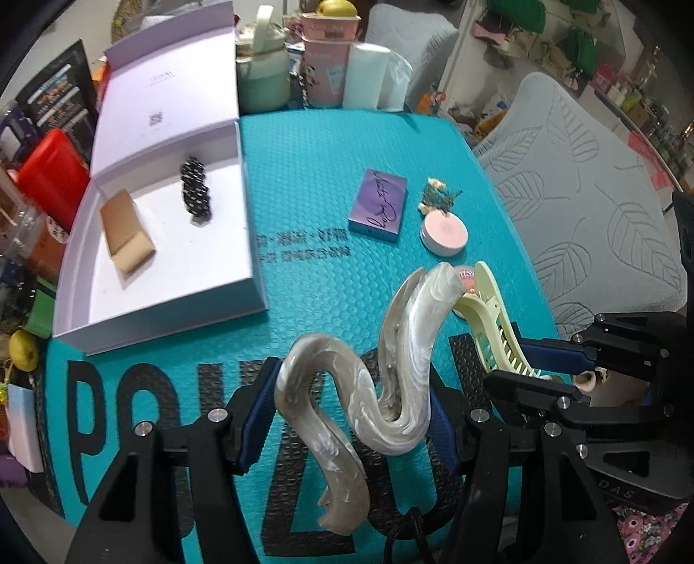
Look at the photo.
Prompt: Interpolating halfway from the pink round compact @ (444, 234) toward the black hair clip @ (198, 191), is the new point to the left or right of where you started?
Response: Left.

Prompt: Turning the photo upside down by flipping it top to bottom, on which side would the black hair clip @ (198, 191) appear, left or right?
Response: Left.

